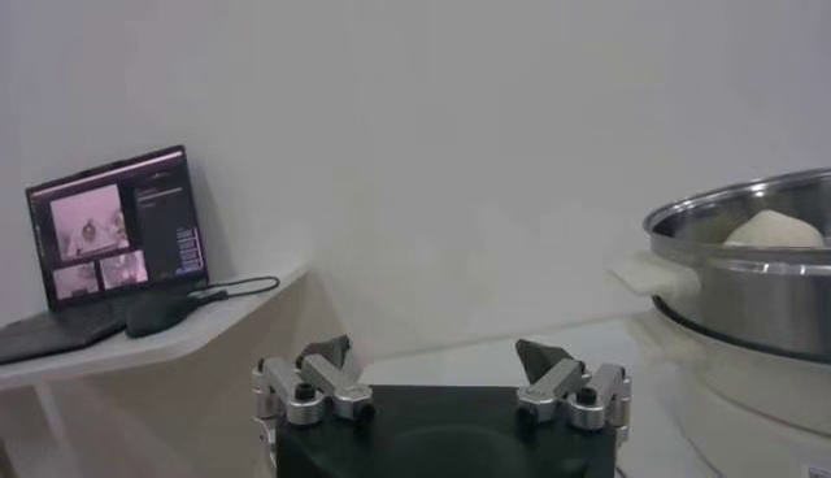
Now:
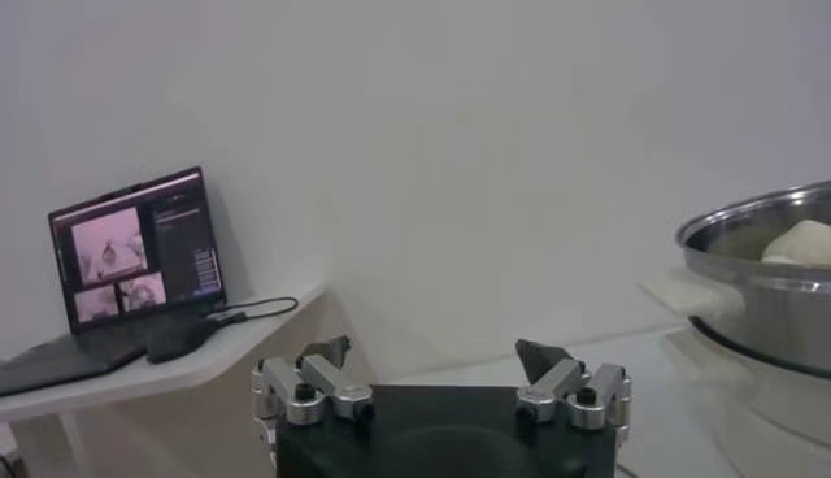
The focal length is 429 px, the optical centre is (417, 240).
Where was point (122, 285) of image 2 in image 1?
[102, 262]
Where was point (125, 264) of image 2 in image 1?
[105, 241]
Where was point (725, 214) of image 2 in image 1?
[691, 204]
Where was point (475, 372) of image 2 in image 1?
[453, 354]
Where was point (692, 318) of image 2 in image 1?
[654, 298]
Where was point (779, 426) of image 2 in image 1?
[728, 400]
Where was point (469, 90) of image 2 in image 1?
[454, 76]
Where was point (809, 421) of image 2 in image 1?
[753, 394]
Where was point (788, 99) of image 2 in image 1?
[761, 95]
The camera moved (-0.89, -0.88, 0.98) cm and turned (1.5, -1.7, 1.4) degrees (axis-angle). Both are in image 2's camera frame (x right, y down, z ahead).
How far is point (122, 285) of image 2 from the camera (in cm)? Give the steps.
Match in image 1: (102, 262)
Lens distortion: small
With the camera's turn undone = (102, 262) rotated by (-1.5, 1.7, -1.4) degrees = (121, 280)
Shift in y = 280 − 285 = -5 px, too small to triangulate
Depth by eye ≈ 79.9 cm
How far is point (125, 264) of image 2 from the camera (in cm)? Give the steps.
Match in image 1: (105, 241)
Lens distortion: small
With the camera's turn undone = (105, 241) rotated by (-1.5, 1.7, -1.4) degrees = (124, 259)
Shift in y = 259 − 264 = -5 px, too small to triangulate
Depth by eye ≈ 79.7 cm
